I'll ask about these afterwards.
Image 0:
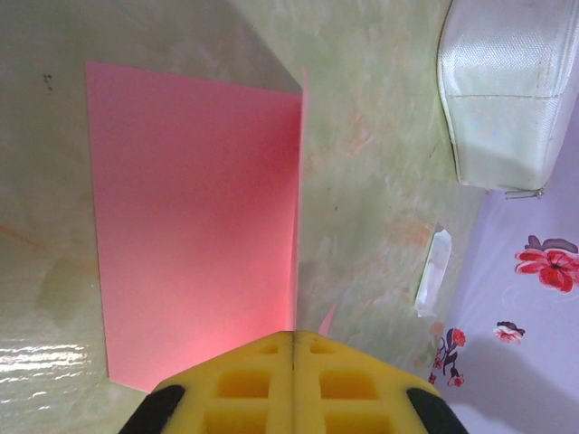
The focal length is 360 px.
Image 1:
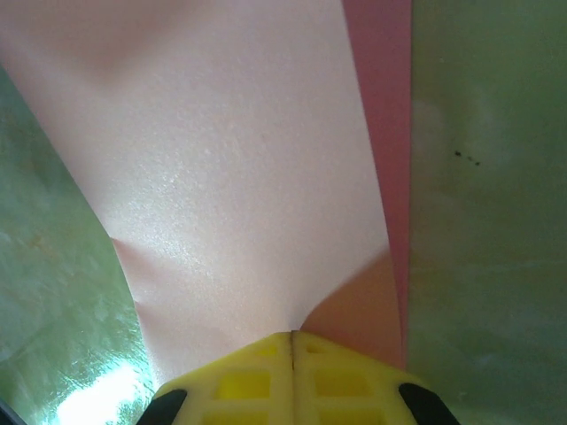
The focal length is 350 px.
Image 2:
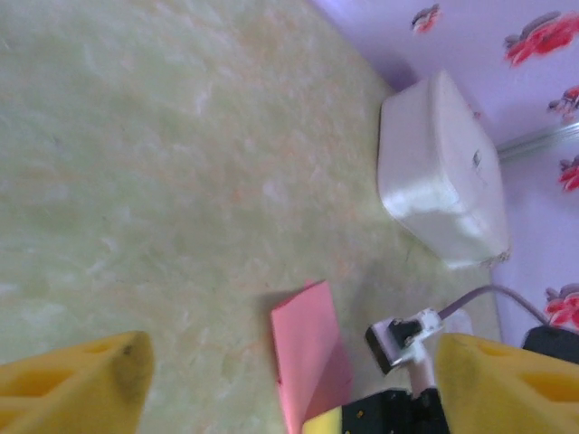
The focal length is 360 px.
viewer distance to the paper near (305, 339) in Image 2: 31.0 cm.
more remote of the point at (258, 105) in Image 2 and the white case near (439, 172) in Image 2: The white case near (439, 172) in Image 2.
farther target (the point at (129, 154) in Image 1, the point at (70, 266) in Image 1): The point at (70, 266) in Image 1.
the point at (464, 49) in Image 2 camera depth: 57.8 cm.
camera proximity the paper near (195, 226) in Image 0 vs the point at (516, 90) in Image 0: The paper near (195, 226) in Image 0.
